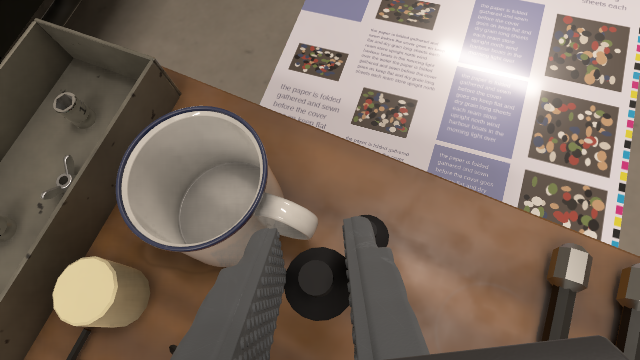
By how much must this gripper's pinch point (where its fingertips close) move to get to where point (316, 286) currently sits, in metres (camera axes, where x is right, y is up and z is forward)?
(0.001, -0.013, -0.015)

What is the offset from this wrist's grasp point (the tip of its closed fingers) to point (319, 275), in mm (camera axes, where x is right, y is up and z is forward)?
(2, -9, -14)

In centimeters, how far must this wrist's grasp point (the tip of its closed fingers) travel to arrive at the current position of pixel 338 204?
12.7

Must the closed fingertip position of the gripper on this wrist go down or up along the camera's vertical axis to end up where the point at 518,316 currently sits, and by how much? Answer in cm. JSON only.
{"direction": "down", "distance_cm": 5.8}

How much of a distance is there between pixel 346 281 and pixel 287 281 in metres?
0.026

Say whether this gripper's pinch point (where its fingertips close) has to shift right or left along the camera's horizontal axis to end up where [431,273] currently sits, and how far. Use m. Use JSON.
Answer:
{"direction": "right", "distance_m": 0.078}

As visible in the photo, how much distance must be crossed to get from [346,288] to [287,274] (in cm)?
2.7

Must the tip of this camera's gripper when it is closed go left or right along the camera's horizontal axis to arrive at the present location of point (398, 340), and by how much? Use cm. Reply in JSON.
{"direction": "right", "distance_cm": 2.0}

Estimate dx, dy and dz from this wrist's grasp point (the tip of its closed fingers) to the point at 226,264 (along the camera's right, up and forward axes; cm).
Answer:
(-6.1, -2.8, 10.3)

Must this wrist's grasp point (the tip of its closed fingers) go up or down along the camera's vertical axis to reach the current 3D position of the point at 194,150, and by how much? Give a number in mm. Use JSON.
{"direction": "up", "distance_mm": 50}

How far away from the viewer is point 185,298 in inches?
11.65

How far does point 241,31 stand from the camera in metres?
1.446

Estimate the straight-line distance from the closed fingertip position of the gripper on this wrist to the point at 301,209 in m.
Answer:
0.058

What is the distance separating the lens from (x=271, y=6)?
1471 mm

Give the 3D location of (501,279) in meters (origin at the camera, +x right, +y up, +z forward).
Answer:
(0.120, -0.066, 0.280)

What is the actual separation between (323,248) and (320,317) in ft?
0.097

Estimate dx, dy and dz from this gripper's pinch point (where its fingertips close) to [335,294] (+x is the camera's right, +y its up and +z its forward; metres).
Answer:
(0.009, -0.018, -0.006)

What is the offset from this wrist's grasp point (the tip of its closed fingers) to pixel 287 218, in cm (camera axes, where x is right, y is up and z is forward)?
(-1.5, 0.8, 5.2)

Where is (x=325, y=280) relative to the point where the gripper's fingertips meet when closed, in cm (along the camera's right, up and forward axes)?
(0.5, -1.0, -1.5)

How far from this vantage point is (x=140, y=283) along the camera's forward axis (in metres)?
0.289
